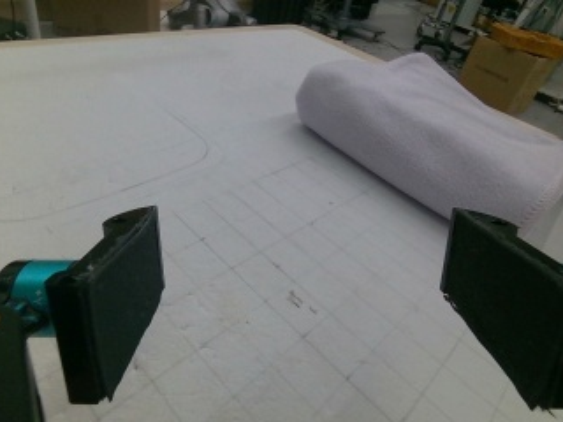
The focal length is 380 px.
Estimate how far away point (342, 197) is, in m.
0.25
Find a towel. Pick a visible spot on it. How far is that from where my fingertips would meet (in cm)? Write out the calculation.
Where the fingertips would meet: at (298, 236), depth ≈ 11.4 cm
Towel: at (461, 155), depth ≈ 23.2 cm
Ahead = object depth - fingertip depth = 23.2 - 11.4 = 11.8 cm
Right of the fingertips ≈ 11.0 cm
Down from the fingertips ≈ -4.1 cm
Distance = √(ahead² + right² + down²) = √(11.8² + 11.0² + (-4.1)²) = 16.6 cm
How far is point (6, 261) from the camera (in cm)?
16.4
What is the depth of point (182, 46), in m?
0.42
